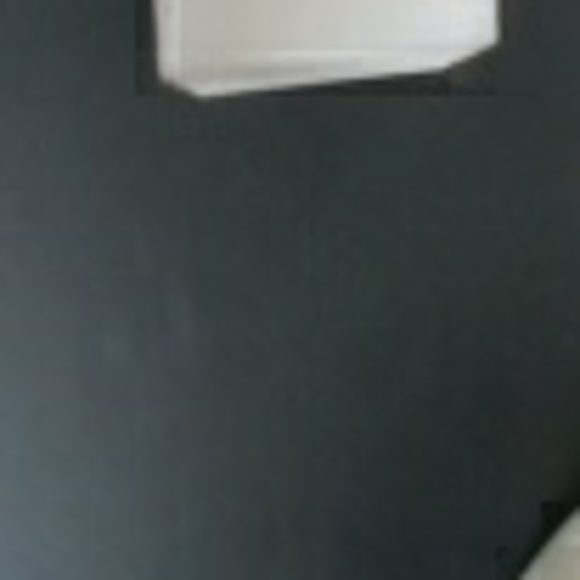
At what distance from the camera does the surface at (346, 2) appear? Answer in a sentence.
I'd estimate 92mm.
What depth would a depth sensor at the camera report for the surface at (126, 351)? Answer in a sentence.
I'd say 136mm.
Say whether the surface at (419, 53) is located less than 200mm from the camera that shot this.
Yes.
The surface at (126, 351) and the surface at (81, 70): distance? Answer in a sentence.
It comes to 24mm.
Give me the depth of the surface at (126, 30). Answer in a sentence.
That's 127mm.
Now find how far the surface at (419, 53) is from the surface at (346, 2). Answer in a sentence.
My estimate is 9mm.
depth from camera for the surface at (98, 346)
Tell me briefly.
About 136mm.
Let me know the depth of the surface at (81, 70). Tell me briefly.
128mm or so.
